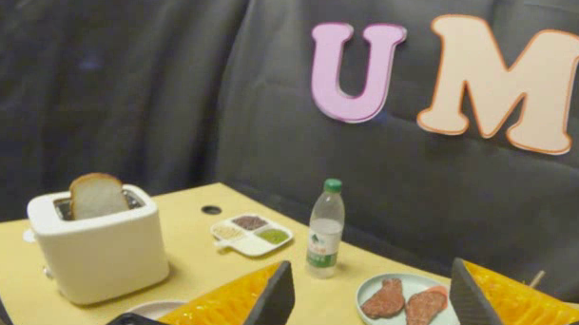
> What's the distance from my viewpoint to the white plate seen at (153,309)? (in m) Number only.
0.393
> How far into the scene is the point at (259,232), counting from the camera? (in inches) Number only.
28.2
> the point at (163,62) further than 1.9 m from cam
no
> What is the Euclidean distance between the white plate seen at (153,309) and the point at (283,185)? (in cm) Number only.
63.5
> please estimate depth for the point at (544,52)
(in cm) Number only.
42.1
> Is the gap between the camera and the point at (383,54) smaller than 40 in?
yes
